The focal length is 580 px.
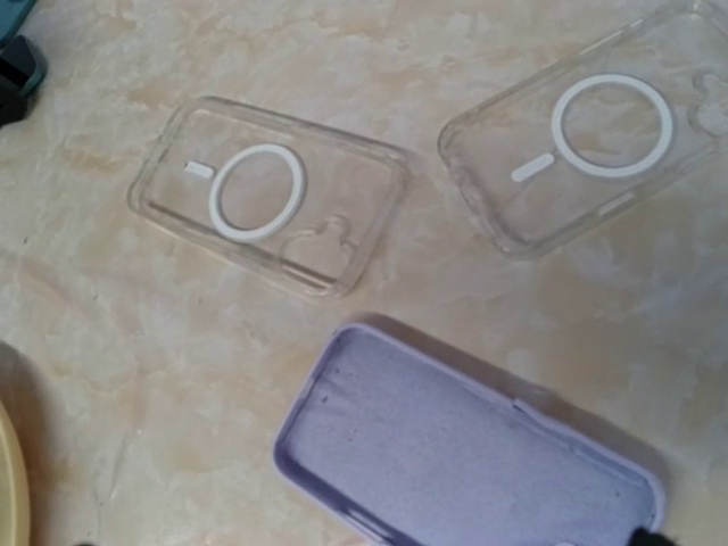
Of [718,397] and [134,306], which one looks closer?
[718,397]

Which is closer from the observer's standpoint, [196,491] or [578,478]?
[578,478]

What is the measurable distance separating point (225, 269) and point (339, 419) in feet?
0.323

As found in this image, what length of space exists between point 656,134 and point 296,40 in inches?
8.04

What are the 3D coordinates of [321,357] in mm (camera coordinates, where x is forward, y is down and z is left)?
(250, 37, 16)

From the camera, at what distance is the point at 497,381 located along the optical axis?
0.231 metres

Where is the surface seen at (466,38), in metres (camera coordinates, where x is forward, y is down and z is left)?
(0.287, -0.122, -0.056)

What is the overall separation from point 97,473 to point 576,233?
0.263 metres

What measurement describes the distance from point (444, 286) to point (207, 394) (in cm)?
12.4

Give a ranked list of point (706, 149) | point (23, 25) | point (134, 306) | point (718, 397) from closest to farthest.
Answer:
point (718, 397), point (706, 149), point (134, 306), point (23, 25)

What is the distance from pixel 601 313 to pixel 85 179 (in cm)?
30.9

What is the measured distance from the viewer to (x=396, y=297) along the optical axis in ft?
0.841

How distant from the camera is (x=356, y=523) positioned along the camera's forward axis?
23.0cm

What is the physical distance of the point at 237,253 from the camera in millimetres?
291

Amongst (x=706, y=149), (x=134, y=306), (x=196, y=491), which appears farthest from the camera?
(x=134, y=306)

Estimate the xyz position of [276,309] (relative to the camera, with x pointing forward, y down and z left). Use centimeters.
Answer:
(27.3, 1.7, 3.9)

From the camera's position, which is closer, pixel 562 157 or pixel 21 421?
pixel 562 157

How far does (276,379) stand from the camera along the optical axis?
0.263 meters

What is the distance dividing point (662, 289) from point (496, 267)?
0.070 metres

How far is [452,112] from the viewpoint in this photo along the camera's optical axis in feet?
0.906

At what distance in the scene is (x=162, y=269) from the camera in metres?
0.304

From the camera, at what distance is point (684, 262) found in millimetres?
220

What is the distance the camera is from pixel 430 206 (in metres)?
0.264
